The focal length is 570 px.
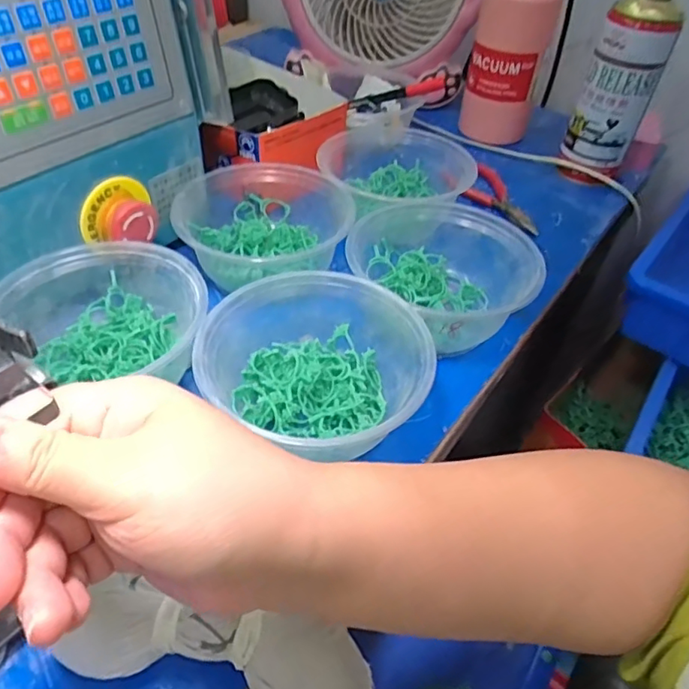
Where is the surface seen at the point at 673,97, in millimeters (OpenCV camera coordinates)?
(463, -348, 819)

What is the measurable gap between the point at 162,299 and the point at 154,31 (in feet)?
0.581

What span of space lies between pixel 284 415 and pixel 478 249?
0.715 ft

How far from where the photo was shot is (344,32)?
2.160ft

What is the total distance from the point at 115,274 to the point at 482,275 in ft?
0.899

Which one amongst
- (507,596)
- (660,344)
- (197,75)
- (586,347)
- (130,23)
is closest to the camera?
(507,596)

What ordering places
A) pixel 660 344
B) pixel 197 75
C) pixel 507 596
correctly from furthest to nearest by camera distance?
pixel 660 344, pixel 197 75, pixel 507 596

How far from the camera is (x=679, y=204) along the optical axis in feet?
2.247

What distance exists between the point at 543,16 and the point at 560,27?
12.9 centimetres

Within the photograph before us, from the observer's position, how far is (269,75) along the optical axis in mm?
594

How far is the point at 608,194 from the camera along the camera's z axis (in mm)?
576

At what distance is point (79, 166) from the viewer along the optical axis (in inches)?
14.57

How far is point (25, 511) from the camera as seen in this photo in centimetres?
17.3

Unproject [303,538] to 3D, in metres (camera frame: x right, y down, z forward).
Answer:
(-0.013, 0.060, 0.178)

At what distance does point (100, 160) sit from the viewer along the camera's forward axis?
1.251ft

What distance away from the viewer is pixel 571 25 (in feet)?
2.288

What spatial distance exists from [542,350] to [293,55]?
1.889 feet

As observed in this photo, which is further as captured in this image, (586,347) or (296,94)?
(586,347)

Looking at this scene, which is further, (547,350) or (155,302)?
(547,350)

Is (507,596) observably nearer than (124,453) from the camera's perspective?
No

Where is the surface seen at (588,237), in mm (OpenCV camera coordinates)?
(225, -99, 536)

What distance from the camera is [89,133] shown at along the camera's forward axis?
1.204ft

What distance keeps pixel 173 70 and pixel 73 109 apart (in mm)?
79
